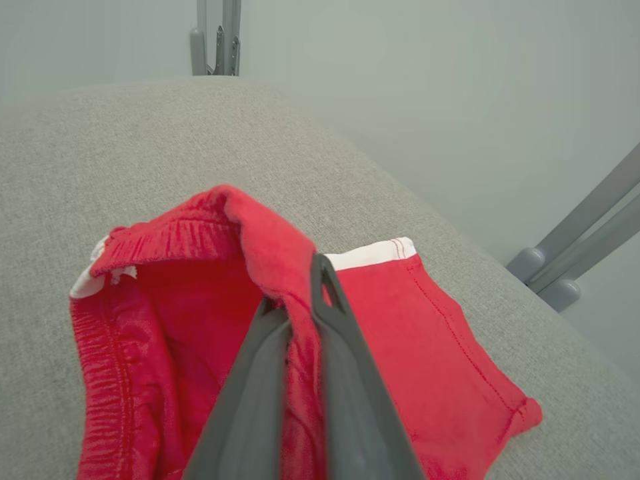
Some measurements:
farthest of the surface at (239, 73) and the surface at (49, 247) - the surface at (239, 73)
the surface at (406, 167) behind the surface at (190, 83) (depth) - 26.7 centimetres
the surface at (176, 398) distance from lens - 14.3 centimetres
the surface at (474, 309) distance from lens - 27.6 centimetres
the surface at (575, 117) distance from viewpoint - 48.6 centimetres
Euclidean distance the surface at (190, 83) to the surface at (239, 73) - 67.8 centimetres
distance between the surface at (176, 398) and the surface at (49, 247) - 16.4 centimetres
